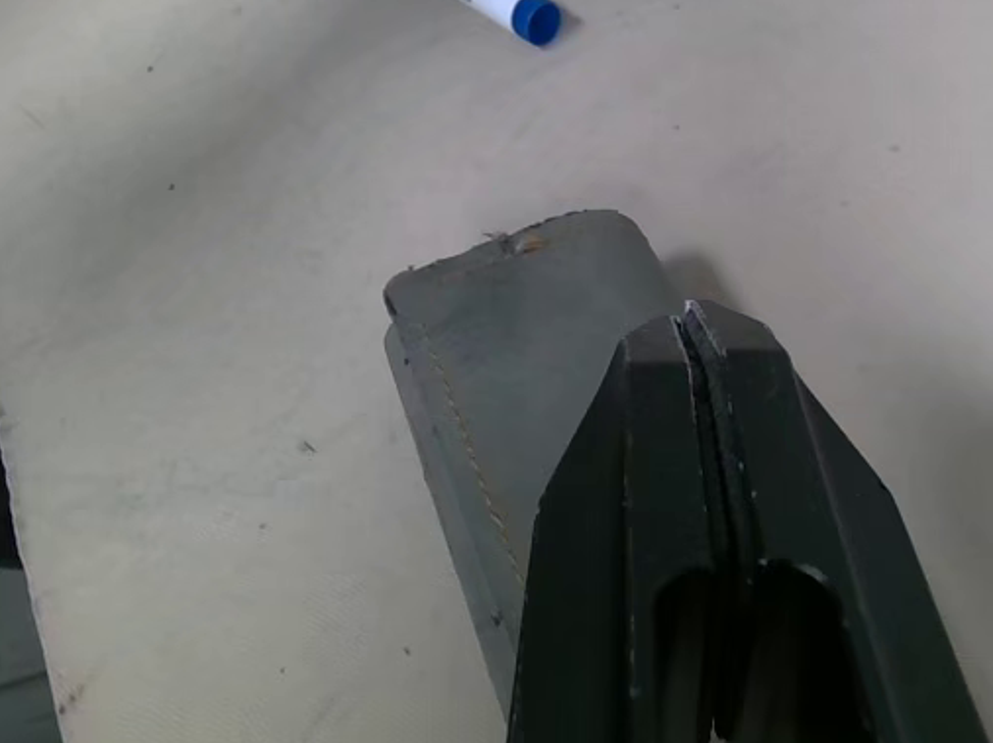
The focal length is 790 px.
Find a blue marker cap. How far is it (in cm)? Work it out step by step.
Pixel: (536, 18)
Edges: (514, 6), (556, 31)
Size in the image = sqrt((556 - 514)^2 + (31 - 6)^2) = 49 px
Physical size: about 1.4 cm
Distance = focal length * physical size / size in the image = 790 * 1.4 / 49 = 22.6 cm
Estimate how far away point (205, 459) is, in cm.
18.9
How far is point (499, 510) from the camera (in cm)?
11.9
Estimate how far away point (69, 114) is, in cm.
26.7
